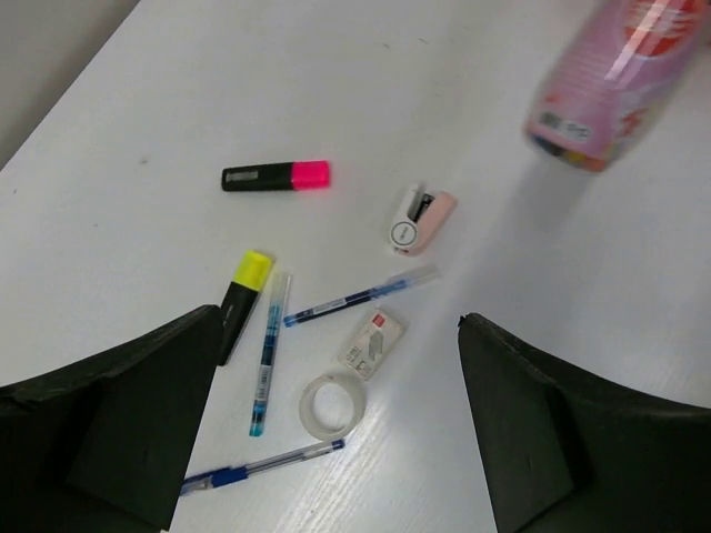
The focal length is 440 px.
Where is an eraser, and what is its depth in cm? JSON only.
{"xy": [373, 341], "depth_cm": 36.0}
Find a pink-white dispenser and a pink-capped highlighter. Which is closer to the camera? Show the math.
Pink-white dispenser: pixel (422, 220), depth ≈ 37.0 cm
Pink-capped highlighter: pixel (276, 176), depth ≈ 40.9 cm
Compare the depths: 37.0 < 40.9
Closer: pink-white dispenser
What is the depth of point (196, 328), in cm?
12.8
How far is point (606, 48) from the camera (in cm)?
16.6
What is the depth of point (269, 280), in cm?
40.2
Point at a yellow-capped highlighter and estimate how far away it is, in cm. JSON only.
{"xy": [241, 291], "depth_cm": 38.6}
